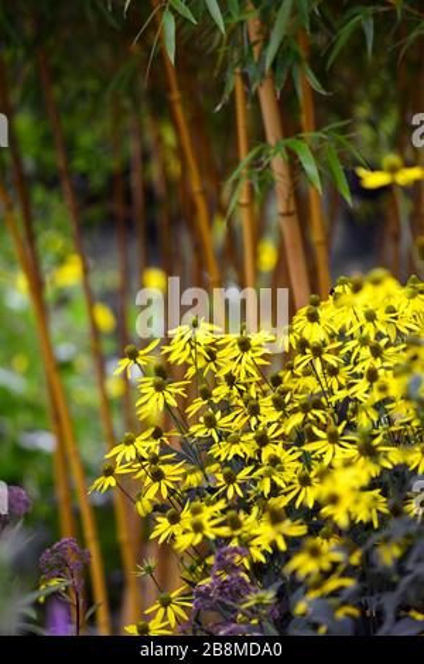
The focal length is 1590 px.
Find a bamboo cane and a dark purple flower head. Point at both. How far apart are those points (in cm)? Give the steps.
Bamboo cane: at (92, 324), depth ≈ 427.9 cm
Dark purple flower head: at (224, 582), depth ≈ 232.6 cm
Difference in the image plane ≈ 51.6 cm
Depth difference = 427.9 - 232.6 = 195.3 cm
Total distance = √(difference in the image plane² + depth difference²) = √(51.6² + 195.3²) = 202.0 cm
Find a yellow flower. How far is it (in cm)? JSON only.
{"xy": [314, 558], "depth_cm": 215.9}
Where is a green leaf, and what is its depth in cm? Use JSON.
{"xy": [338, 173], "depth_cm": 297.3}
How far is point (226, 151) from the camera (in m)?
4.856
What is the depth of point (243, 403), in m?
2.556
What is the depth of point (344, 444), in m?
2.375
